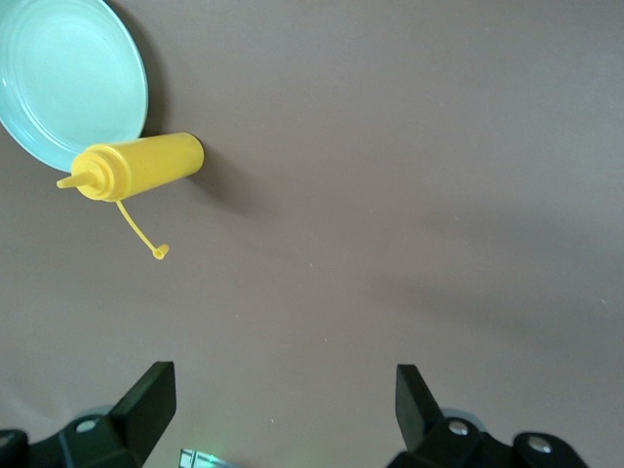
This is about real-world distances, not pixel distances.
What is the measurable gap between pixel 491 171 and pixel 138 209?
0.408m

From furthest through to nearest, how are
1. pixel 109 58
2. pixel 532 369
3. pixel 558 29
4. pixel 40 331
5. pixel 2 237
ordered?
pixel 40 331 > pixel 2 237 > pixel 532 369 > pixel 109 58 > pixel 558 29

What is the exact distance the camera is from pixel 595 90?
0.340 meters

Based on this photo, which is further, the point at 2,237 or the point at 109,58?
the point at 2,237

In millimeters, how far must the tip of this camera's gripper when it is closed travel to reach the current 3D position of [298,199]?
277

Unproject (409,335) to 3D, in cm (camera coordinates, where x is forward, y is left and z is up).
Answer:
(45.8, -11.5, -12.2)

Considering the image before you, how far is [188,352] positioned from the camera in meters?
0.532

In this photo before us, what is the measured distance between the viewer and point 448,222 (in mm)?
404

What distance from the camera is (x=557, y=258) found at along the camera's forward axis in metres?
0.396

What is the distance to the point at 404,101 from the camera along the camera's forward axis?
37.1cm

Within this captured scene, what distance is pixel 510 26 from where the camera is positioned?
1.100 feet

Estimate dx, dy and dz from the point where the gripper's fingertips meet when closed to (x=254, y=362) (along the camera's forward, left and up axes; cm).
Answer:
(35.1, 7.1, -11.3)

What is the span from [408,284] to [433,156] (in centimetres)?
14.7

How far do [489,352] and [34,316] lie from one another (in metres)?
0.640

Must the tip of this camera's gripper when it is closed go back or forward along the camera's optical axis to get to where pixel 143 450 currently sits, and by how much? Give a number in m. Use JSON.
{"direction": "back", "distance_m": 0.042}

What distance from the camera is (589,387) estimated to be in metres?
0.440

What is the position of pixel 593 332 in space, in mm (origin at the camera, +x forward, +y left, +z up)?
(416, -311, -108)

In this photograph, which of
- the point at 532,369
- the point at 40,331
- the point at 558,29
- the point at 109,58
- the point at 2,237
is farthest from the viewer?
the point at 40,331

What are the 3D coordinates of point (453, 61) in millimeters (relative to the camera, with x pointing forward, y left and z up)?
(352, -131, 164)

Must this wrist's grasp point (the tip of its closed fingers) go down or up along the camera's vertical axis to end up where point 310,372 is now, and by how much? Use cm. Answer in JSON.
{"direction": "down", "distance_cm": 12.4}

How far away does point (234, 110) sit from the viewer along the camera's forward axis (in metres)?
0.403

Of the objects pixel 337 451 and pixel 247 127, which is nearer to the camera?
pixel 247 127

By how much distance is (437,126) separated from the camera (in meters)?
0.373

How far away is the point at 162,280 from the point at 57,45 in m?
0.292

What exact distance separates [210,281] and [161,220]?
0.097 metres

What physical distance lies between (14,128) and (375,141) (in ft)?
1.365

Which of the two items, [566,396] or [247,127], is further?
[566,396]
